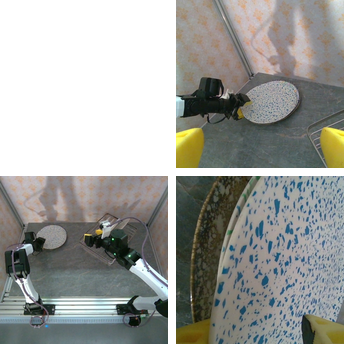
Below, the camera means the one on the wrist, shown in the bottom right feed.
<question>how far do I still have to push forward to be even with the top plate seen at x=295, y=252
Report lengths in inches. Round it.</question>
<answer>Close to 2 inches.</answer>
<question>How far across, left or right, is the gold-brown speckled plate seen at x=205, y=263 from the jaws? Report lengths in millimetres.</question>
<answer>34 millimetres to the left or so.</answer>
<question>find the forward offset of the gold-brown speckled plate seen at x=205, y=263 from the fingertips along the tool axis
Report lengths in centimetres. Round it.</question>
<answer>1 centimetre ahead.</answer>
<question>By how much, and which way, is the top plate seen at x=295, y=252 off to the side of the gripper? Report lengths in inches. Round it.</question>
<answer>Maybe 1 inch to the right.</answer>
